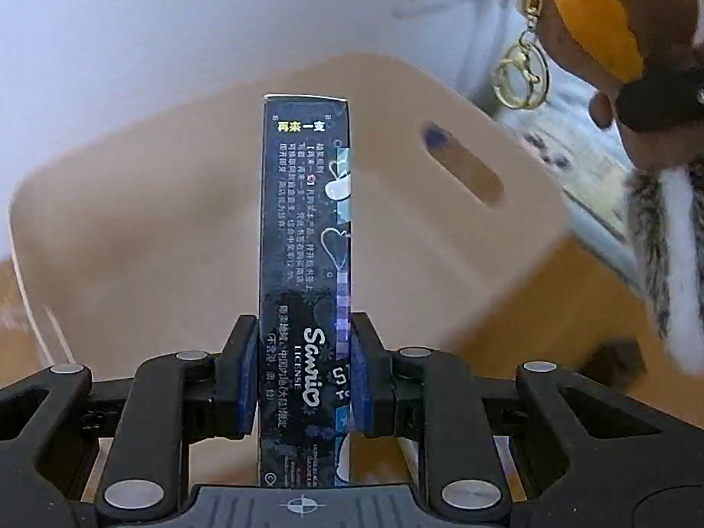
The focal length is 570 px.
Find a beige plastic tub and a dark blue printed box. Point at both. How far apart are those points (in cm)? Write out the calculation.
Beige plastic tub: at (136, 234), depth ≈ 40.5 cm
Dark blue printed box: at (306, 175), depth ≈ 13.5 cm
Offset across the image ≈ 13.0 cm
Depth offset = 40.5 − 13.5 = 27.0 cm
Total distance = √(offset across the image² + depth offset²) = √(13.0² + 27.0²) = 30.0 cm
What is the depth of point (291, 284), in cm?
12.9
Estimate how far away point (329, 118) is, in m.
0.139
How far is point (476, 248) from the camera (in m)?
0.425
